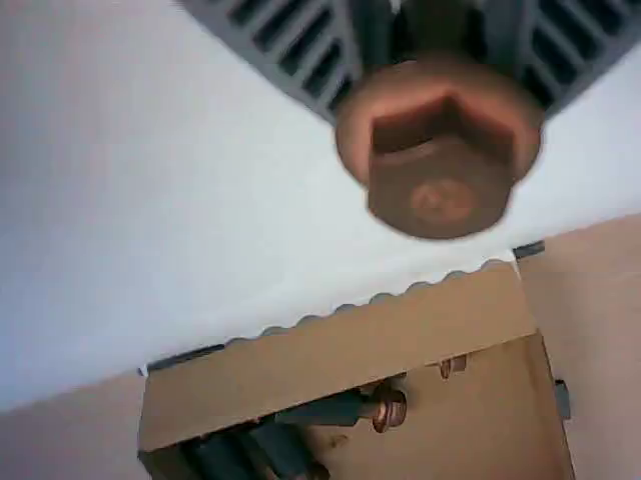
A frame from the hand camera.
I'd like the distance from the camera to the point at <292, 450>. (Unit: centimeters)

~27.2 centimeters.

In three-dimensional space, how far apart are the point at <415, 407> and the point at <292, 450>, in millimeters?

~79 millimeters.

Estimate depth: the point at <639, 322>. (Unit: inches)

~11.6 inches.

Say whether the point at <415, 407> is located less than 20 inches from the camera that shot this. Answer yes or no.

Yes.

